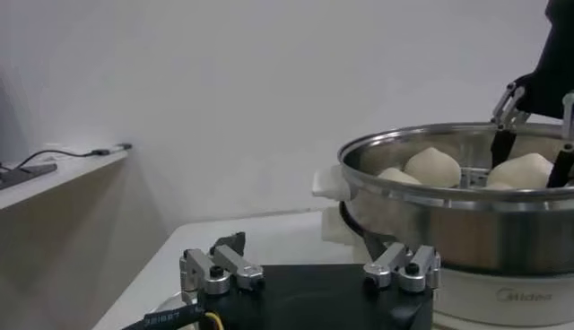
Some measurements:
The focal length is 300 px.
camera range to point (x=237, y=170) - 28 in.
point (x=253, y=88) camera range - 26 in.
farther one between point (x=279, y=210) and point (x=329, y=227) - Point (x=279, y=210).
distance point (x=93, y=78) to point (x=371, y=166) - 25 in.
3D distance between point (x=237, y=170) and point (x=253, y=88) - 8 in.
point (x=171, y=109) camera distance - 27 in.
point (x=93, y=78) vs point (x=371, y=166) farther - Point (x=93, y=78).
